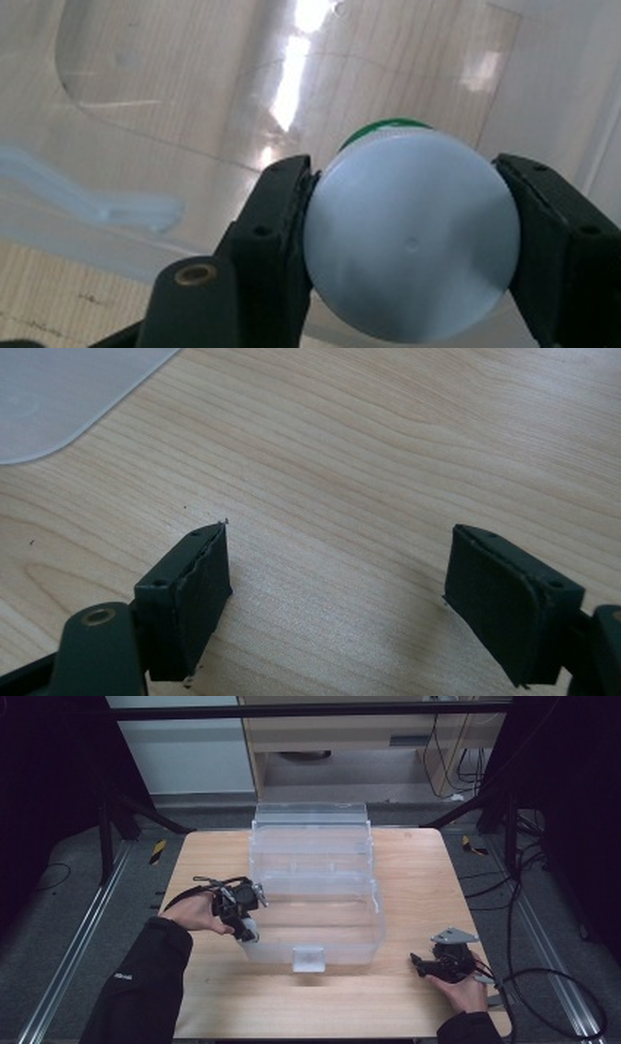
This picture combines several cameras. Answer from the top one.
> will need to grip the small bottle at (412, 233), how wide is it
Close to 3.7 centimetres.
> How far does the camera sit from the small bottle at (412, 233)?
Approximately 8.0 centimetres.
